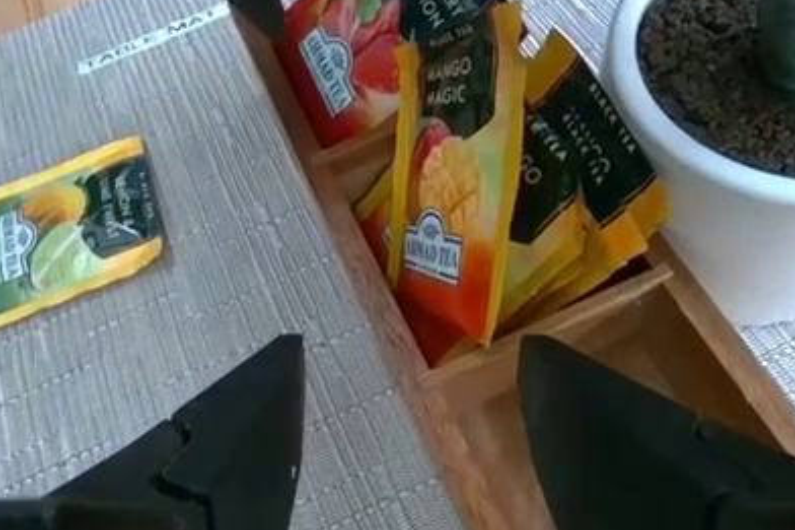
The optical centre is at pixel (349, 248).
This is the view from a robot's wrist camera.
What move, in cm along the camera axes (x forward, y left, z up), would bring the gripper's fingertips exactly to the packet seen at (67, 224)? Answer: (15.1, 12.8, 2.7)
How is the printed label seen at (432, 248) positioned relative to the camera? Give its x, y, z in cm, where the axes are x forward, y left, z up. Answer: (17.2, -1.8, -0.1)
